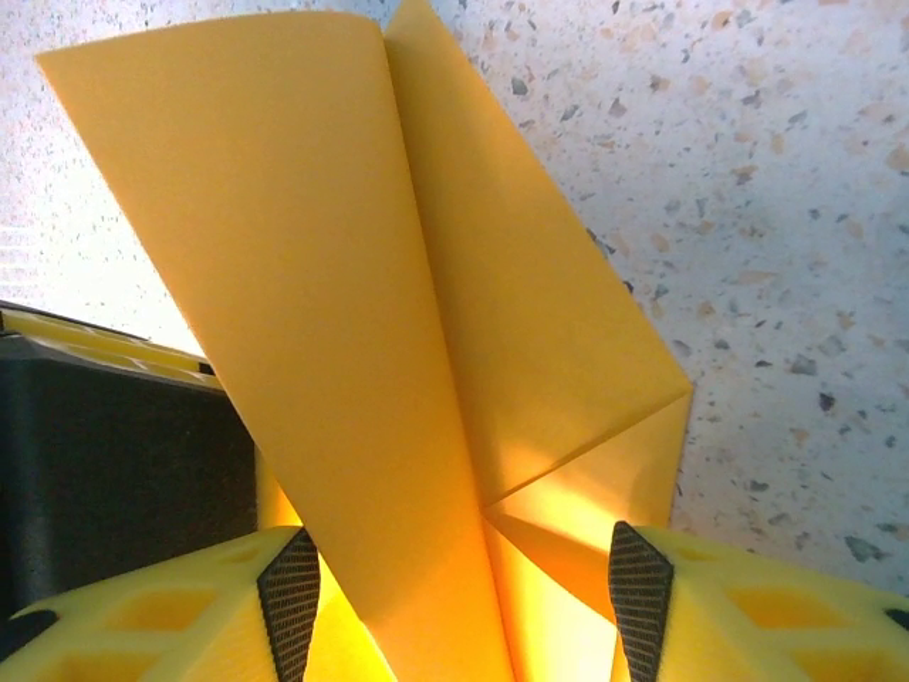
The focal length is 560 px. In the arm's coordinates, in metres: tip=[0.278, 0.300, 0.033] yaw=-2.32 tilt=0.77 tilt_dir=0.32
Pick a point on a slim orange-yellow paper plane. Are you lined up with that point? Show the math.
Slim orange-yellow paper plane: at (459, 397)
Going straight down, the gripper lands at: (546, 506)
Gap right in the picture ≈ -0.021 m
Gap up in the picture ≈ 0.020 m
Picture right, in the arm's axes = (cos(yaw), sin(yaw)) = (cos(-2.32), sin(-2.32)) = (-0.681, -0.732)
Picture up, in the arm's axes = (-sin(yaw), cos(yaw)) = (0.732, -0.681)
Move = gap right × picture right + gap up × picture up = -0.021 × (-0.681, -0.732) + 0.020 × (0.732, -0.681) = (0.029, 0.002) m
Target = tip + move = (0.278, 0.300) + (0.029, 0.002) = (0.307, 0.302) m
Distance to move = √(0.029² + 0.002²) = 0.029 m
Lined up (within 0.02 m)? 0.029 ≥ 0.02, so no
